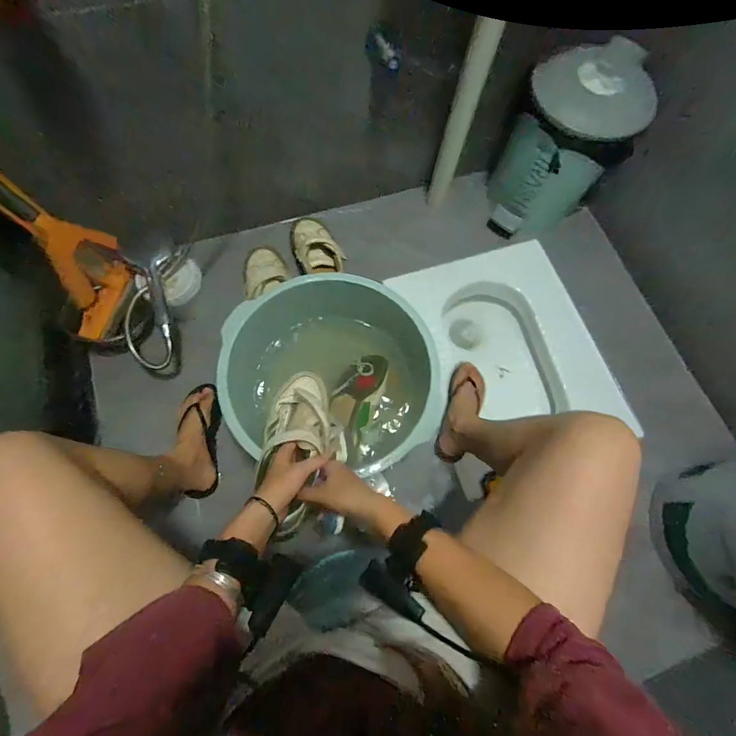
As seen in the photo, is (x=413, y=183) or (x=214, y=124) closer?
(x=214, y=124)

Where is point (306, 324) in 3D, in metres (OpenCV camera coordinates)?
(-0.126, -0.088, 0.765)

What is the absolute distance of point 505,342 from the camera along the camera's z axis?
1.013 m

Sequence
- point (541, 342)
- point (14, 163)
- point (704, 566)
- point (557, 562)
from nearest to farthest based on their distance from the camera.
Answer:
point (557, 562), point (14, 163), point (704, 566), point (541, 342)

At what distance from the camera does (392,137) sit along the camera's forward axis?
937 mm

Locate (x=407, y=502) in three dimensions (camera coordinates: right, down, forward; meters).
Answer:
(0.087, 0.296, 0.826)

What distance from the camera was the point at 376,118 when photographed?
903 millimetres

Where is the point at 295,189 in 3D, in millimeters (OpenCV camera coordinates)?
(-188, -463, 967)

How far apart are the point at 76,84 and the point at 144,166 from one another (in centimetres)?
15.1

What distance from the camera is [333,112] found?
87.3 centimetres

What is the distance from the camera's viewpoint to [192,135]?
0.780 meters

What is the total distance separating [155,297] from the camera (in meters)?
0.790

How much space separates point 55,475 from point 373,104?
945 millimetres

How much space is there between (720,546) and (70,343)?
1.360m

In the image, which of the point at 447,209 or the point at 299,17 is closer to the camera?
the point at 299,17

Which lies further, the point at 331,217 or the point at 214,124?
the point at 331,217

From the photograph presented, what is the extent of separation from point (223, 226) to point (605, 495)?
94.2cm

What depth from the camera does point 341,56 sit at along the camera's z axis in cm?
79.7

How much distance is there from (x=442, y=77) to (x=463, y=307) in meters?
0.538

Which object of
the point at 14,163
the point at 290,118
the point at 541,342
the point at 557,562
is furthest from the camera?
the point at 541,342

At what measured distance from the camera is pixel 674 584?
0.792m

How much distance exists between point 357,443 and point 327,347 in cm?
21.1

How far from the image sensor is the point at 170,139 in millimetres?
755
